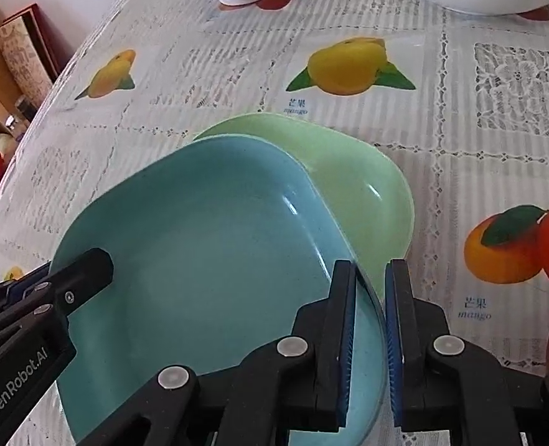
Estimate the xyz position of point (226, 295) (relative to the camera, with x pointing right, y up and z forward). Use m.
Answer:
(-0.023, -0.033, 0.175)

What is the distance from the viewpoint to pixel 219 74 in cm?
29.5

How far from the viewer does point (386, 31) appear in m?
0.265

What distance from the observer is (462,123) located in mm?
213

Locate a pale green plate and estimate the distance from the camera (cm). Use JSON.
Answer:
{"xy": [345, 179], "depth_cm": 18.7}

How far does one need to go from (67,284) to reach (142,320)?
5.0 centimetres

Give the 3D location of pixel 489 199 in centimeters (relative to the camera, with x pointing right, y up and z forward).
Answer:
(11.7, 1.1, 18.7)

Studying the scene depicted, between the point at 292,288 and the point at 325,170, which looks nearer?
the point at 292,288

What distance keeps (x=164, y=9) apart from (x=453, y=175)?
0.370m

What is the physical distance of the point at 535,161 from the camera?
186 mm

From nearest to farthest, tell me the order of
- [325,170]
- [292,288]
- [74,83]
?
[292,288] → [325,170] → [74,83]

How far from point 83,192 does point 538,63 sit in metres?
0.362

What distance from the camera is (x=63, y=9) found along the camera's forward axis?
0.566m

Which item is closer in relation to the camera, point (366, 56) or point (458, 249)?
point (458, 249)

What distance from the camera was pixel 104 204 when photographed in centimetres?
18.5

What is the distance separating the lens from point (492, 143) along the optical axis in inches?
7.87

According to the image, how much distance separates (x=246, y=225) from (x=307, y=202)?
0.113ft

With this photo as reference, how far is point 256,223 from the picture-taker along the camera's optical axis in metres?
0.178
